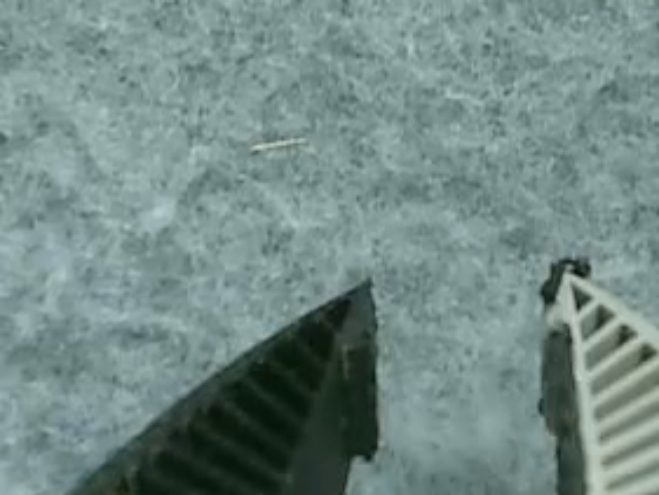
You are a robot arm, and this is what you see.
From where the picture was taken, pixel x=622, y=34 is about 5.6 inches away.
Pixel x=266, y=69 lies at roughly 5.8 inches from the camera.
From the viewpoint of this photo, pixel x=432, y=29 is 5.7 inches away.
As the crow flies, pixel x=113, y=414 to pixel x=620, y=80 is 3.2 inches.
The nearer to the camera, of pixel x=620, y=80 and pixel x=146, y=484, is pixel x=146, y=484.
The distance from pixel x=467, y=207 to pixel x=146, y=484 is 2.5 inches.
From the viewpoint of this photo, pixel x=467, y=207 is 5.6 inches away.
